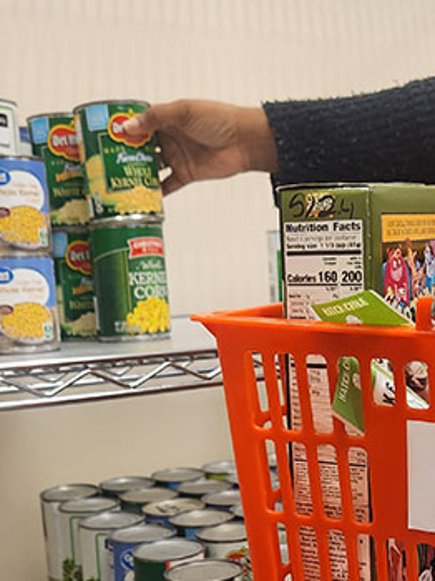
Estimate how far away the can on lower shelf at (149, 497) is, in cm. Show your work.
Opposite edges: (120, 506), (175, 491)
Physical size ≈ 7.7 cm
Size in pixels = √((175 - 120)² + (506 - 491)²) = 57 px
Focal length ≈ 720 px
Depth = focal length × physical size / size in pixels = 720 × 7.7 / 57 = 97.3 cm
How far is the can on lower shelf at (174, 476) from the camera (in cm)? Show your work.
Opposite edges: (151, 479), (204, 475)
Physical size ≈ 7.8 cm
Size in pixels = √((204 - 151)² + (479 - 475)²) = 53 px
Depth = focal length × physical size / size in pixels = 720 × 7.8 / 53 = 106.0 cm
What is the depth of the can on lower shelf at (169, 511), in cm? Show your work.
Opposite edges: (145, 516), (204, 504)
Physical size ≈ 7.7 cm
Size in pixels = √((204 - 145)² + (516 - 504)²) = 60 px
Depth = focal length × physical size / size in pixels = 720 × 7.7 / 60 = 92.4 cm
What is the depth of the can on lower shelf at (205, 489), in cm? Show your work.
Opposite edges: (179, 493), (228, 482)
Physical size ≈ 7.0 cm
Size in pixels = √((228 - 179)² + (493 - 482)²) = 50 px
Depth = focal length × physical size / size in pixels = 720 × 7.0 / 50 = 100.8 cm
